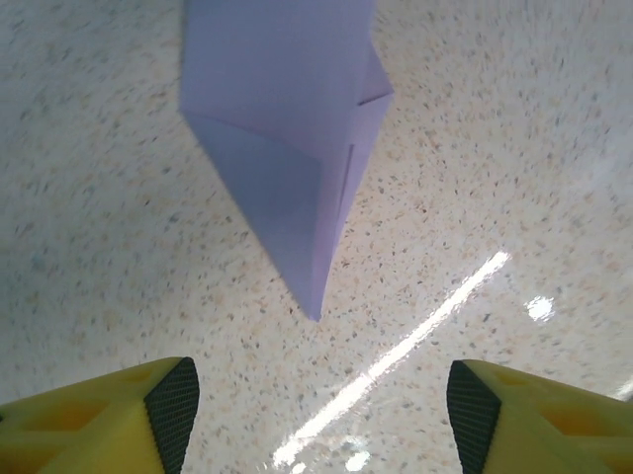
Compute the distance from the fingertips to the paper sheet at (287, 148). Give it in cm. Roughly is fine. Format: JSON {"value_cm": 15}
